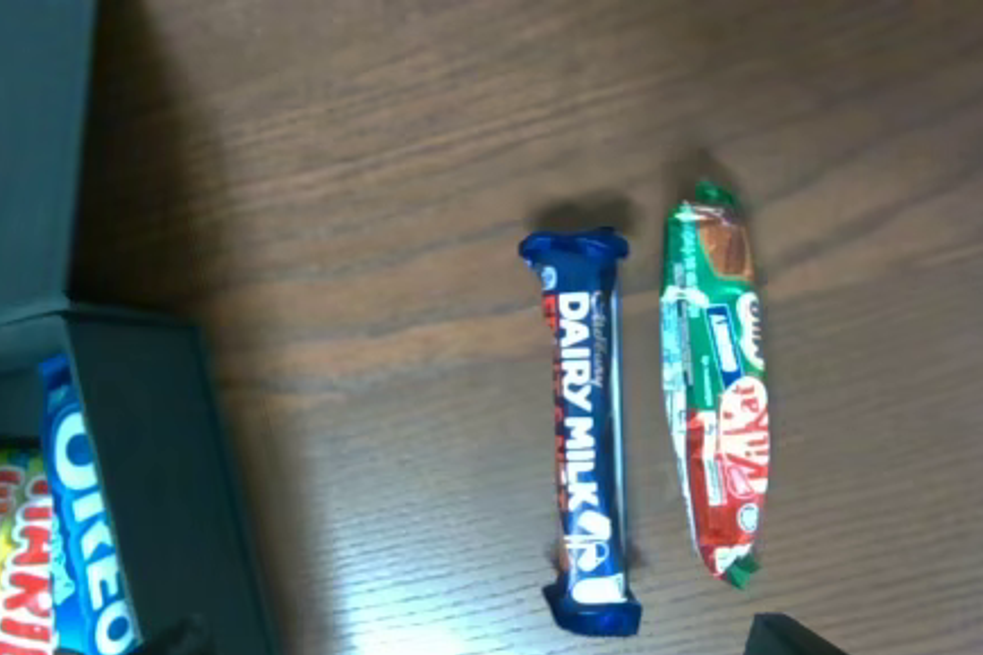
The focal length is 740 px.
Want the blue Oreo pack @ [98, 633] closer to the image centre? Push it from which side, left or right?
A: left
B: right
A

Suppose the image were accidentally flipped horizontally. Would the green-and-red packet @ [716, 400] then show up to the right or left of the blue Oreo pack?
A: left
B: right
A

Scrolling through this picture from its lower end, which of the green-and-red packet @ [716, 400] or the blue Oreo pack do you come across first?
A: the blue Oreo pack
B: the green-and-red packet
A

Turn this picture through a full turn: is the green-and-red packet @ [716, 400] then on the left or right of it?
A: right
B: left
A

